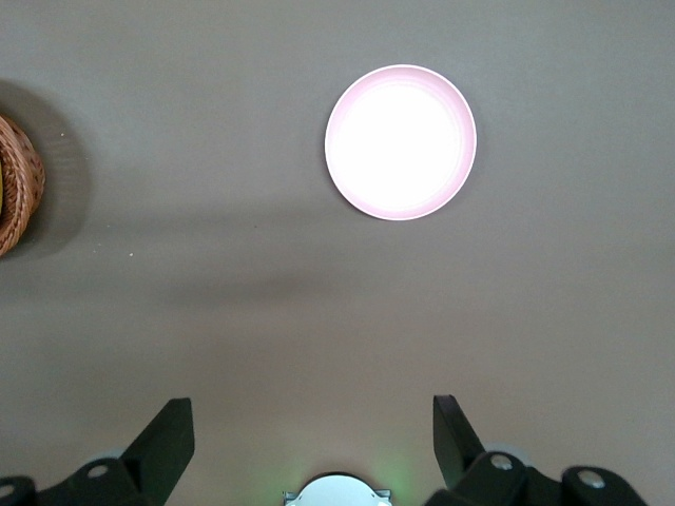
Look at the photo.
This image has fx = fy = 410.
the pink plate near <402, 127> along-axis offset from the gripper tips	394mm.
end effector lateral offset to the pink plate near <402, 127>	96mm to the right.
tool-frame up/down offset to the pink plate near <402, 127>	183mm up.
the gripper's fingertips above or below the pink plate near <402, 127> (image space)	Below.
